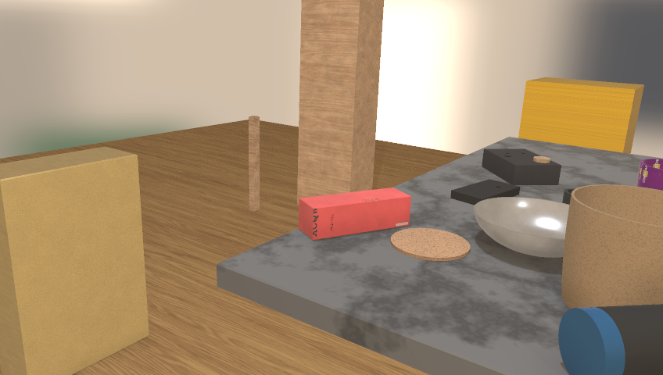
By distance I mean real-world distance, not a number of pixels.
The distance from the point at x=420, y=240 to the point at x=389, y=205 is 6.5 cm.
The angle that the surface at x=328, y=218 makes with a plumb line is 0 degrees.
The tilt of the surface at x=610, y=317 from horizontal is 12 degrees.
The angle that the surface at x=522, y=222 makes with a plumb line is 56 degrees.
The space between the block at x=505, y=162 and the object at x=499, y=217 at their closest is 20.9 cm.
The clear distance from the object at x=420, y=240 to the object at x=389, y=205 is 1.8 cm.
